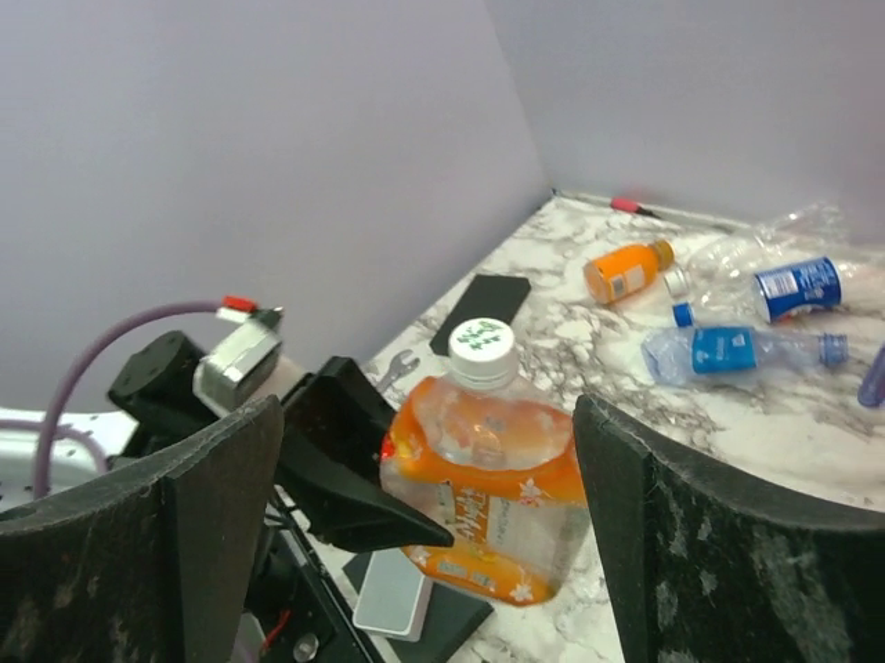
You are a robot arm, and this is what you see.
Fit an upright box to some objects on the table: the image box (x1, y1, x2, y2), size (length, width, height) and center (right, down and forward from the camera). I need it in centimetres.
clear plastic bottle: [642, 326, 848, 385]; [19.6, 6.4, 5.0]; [32.9, 3.1, 59.3] cm

